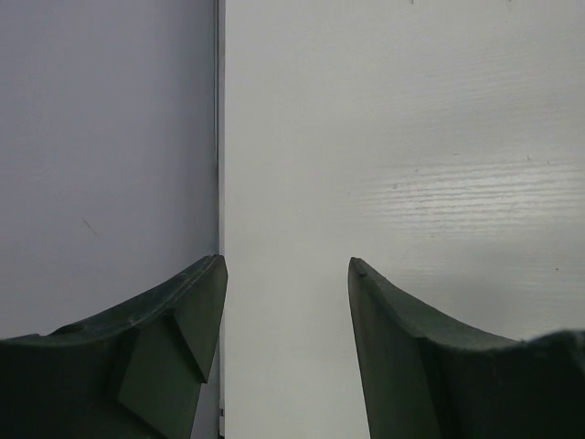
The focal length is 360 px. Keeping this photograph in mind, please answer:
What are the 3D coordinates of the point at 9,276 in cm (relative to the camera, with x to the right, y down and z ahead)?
(-19.9, 3.7, 24.5)

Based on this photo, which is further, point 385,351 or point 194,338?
point 194,338

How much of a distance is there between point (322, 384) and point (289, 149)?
22.0cm

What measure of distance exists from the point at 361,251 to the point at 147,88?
257 millimetres

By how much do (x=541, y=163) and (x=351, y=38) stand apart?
0.19 metres

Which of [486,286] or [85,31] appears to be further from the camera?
[85,31]

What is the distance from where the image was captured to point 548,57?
248 millimetres

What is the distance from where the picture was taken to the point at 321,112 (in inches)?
13.01

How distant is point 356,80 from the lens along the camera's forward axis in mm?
315

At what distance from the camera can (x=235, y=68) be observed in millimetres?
380

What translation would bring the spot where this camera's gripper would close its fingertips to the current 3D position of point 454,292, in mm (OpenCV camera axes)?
(125, 37, 122)

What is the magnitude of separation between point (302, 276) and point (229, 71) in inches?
9.10

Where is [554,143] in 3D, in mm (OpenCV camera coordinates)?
(179, -55, 245)

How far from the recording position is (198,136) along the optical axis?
1.319ft

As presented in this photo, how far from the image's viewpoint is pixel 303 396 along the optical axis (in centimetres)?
33.0

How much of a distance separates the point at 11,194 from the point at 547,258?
375mm

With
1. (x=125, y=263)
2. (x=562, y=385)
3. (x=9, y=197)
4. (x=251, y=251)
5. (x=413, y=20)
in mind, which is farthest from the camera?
(x=251, y=251)

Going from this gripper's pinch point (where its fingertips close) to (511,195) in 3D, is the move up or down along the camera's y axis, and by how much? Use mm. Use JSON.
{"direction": "up", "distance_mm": 36}

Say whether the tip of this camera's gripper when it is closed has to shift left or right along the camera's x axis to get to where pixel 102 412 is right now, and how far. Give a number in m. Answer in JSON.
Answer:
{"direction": "left", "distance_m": 0.030}

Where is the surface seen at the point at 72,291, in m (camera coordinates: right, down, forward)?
(-0.178, 0.054, 0.281)

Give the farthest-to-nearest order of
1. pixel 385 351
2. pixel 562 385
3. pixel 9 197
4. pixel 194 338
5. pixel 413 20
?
pixel 413 20 > pixel 9 197 > pixel 194 338 > pixel 385 351 > pixel 562 385

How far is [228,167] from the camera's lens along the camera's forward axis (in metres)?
0.38

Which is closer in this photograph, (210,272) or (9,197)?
(210,272)

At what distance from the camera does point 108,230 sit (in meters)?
0.31

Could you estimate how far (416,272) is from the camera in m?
0.29

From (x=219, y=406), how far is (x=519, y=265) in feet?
1.09

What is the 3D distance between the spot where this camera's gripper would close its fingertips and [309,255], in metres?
0.18
